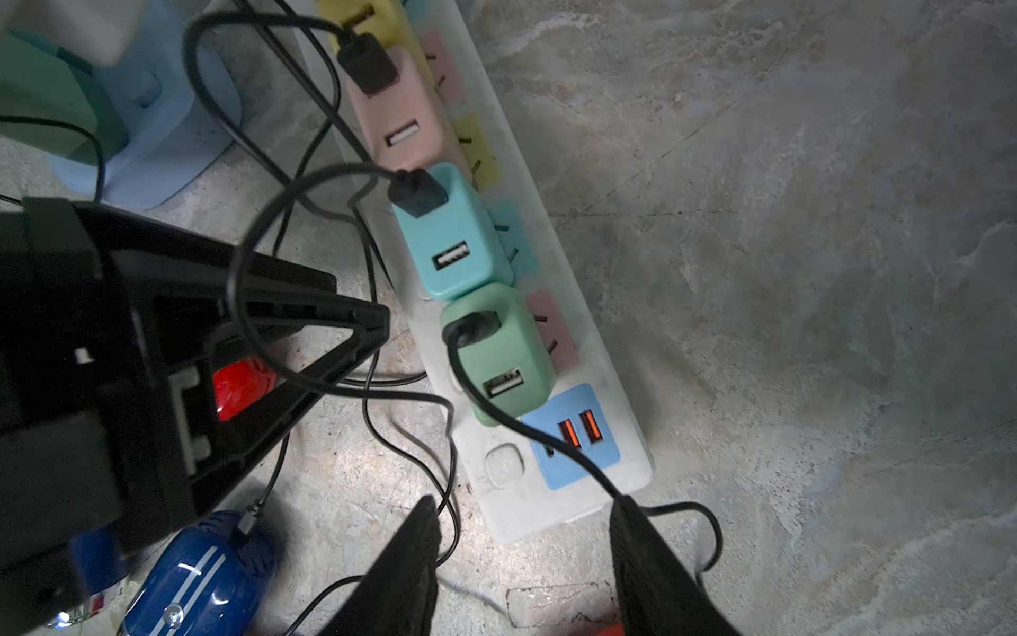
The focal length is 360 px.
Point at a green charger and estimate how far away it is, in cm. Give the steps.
Position in the image: (506, 363)
Edges: (473, 291), (532, 410)
Size in the image = sqrt((532 - 473)**2 + (410 - 291)**2) = 133 px
True size ~ 4.0 cm
Depth = focal length * true size / size in the image = 360 * 4.0 / 133 = 10.8 cm
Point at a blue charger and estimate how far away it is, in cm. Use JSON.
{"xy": [453, 244], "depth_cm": 11.7}
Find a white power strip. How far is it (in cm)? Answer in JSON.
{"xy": [520, 506], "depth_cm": 15.6}
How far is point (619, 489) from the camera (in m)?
0.153
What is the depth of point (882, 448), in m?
0.170
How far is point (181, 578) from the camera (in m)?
0.174
